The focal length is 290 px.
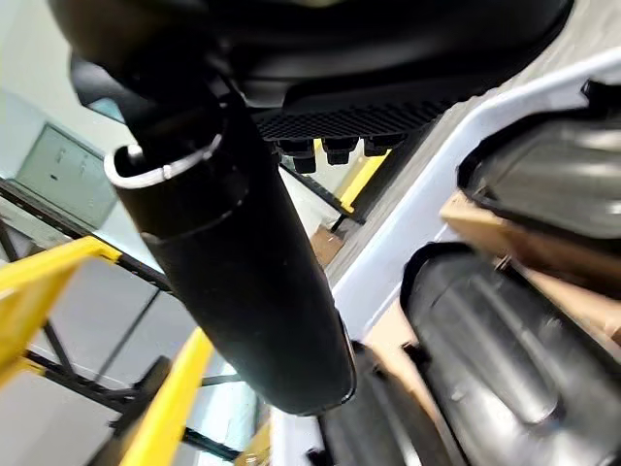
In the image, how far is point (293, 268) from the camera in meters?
0.065

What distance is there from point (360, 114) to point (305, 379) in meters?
0.068

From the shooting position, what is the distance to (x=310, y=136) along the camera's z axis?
0.246 feet

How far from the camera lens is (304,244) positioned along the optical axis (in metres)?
0.069

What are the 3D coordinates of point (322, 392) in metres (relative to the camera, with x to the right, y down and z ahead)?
(0.004, 0.044, 0.085)

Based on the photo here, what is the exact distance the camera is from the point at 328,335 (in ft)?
0.253

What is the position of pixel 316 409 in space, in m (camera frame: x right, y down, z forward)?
(0.002, 0.052, 0.090)

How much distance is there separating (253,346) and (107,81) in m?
0.059

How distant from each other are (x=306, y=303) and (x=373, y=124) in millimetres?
45

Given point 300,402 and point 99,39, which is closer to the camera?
point 99,39

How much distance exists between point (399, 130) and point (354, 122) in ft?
0.044

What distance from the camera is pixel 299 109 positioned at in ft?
0.193

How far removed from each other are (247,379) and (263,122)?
67mm

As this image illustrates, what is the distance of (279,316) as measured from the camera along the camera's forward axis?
0.221ft

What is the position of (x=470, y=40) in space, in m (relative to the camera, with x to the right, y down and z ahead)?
(0.024, -0.030, 0.045)

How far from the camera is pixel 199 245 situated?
0.055 metres

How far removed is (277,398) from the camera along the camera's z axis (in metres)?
0.085

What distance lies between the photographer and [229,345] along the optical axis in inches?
2.84

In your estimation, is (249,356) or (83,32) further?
(249,356)

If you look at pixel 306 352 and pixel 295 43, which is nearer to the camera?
pixel 295 43
